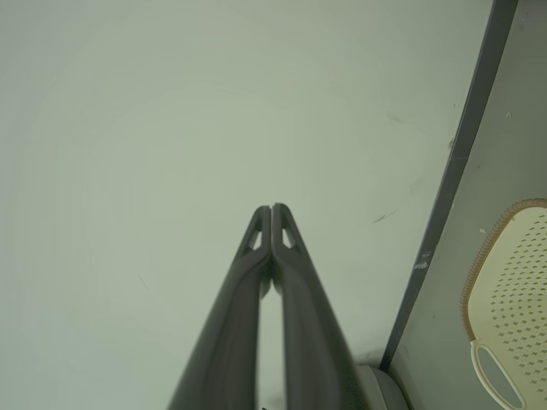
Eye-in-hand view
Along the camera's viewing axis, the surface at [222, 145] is 53.7 cm out.
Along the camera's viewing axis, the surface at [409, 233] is 74.6 cm out.
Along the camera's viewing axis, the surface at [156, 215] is 59.5 cm out.
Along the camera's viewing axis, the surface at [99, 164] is 50.6 cm out.
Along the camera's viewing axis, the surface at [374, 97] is 51.5 cm out.
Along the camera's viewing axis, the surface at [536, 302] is 46.0 cm out.
